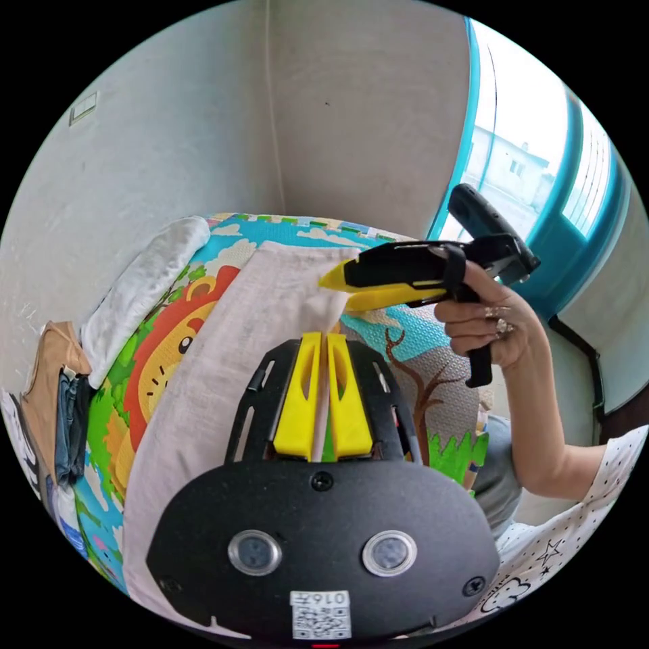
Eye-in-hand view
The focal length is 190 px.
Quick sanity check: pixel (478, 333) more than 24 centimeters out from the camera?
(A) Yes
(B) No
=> B
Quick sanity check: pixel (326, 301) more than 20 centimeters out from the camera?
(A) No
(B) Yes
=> B
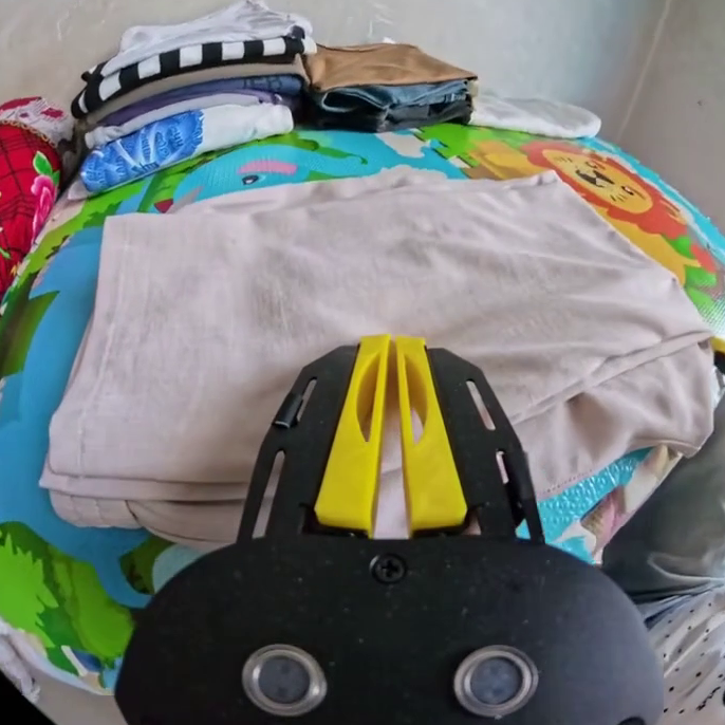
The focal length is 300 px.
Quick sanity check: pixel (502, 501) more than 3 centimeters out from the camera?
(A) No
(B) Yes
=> B
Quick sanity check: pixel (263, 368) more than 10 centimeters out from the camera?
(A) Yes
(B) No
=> A
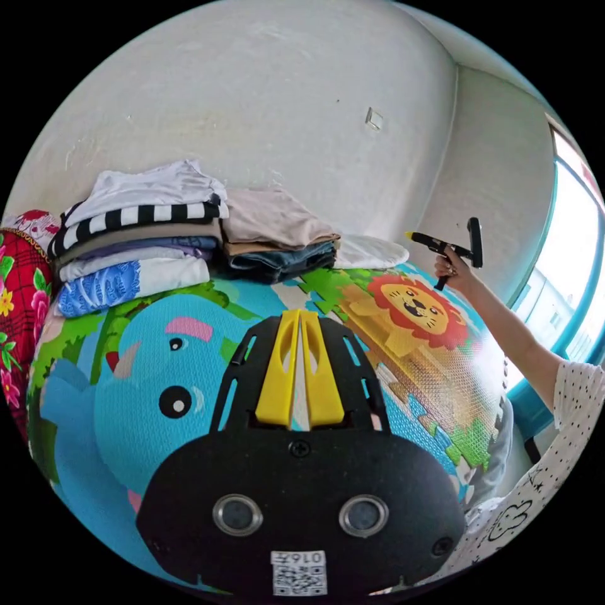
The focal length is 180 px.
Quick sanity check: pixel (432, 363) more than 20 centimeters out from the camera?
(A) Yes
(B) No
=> A
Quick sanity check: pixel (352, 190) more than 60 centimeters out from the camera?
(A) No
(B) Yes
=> B
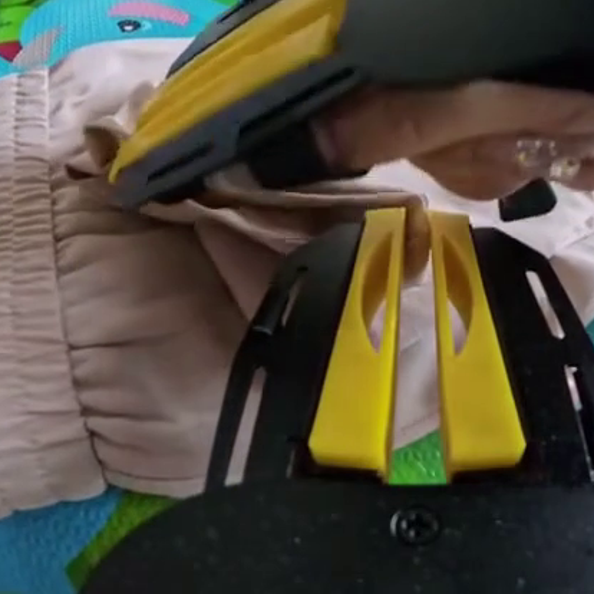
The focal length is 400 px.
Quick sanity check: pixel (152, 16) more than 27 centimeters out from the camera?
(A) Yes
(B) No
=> A
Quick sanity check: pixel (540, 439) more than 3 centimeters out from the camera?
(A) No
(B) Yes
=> B
